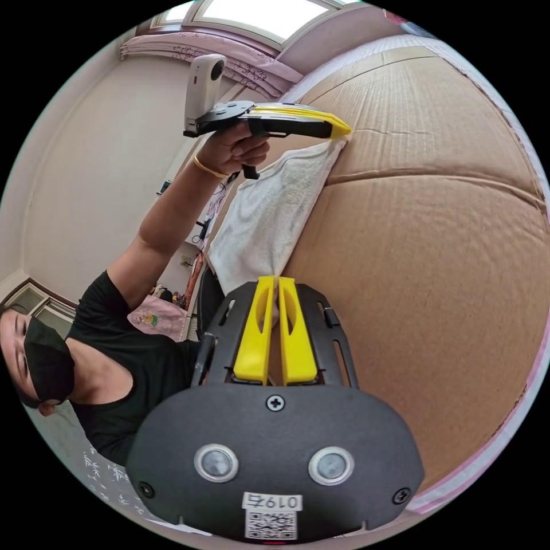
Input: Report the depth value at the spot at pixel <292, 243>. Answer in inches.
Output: Around 8.4 in.
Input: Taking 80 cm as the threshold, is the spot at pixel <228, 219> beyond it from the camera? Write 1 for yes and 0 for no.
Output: 0
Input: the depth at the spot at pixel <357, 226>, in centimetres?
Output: Around 14.6 cm.
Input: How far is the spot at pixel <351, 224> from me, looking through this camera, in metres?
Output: Around 0.152 m.
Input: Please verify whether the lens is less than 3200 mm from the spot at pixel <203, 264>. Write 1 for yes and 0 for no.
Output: 1
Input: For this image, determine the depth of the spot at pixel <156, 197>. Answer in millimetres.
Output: Around 1270 mm.
